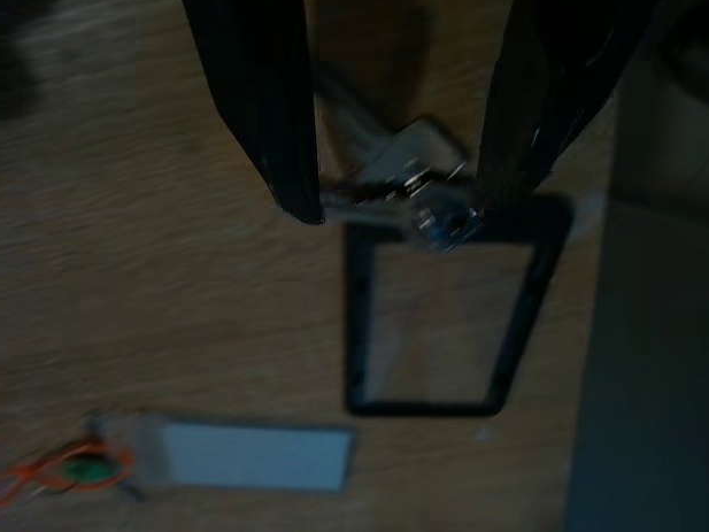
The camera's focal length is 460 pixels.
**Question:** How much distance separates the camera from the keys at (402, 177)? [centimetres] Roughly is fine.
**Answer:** 13 centimeters

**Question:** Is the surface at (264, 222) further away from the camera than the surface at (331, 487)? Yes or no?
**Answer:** No

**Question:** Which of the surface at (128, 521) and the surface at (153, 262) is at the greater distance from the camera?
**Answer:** The surface at (128, 521)

